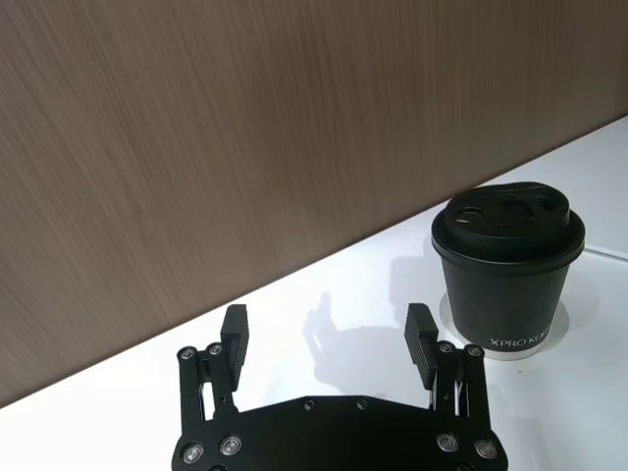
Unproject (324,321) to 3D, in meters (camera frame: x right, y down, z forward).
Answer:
(0.010, 0.075, 0.345)

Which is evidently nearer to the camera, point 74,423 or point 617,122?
point 74,423

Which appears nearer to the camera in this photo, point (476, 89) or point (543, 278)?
point (543, 278)

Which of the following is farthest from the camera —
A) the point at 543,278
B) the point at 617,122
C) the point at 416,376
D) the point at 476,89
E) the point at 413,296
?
the point at 617,122

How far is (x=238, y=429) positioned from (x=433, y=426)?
5.7cm

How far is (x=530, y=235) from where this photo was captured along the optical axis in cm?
20.8

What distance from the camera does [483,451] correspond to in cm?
10.7

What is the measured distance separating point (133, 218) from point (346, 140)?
0.213m

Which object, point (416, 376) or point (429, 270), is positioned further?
point (429, 270)

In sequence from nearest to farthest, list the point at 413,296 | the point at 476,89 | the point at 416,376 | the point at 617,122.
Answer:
the point at 416,376 → the point at 413,296 → the point at 476,89 → the point at 617,122

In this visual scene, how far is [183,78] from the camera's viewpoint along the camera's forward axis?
0.987 feet

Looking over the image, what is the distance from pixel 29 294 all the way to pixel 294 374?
22.8 cm

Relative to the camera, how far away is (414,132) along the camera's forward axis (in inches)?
16.78

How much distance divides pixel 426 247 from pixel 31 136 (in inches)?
13.96

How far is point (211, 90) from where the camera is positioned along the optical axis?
31.4cm

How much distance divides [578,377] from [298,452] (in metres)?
0.219

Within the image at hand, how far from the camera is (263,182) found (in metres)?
0.367

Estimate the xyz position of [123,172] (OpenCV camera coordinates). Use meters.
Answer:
(-0.153, -0.052, 0.309)

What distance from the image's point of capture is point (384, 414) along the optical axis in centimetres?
11.6

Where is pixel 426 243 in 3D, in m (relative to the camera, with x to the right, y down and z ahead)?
(0.120, 0.007, 0.411)

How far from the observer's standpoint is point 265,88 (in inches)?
13.11

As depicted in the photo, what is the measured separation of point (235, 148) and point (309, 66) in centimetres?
9.8

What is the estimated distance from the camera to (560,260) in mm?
210
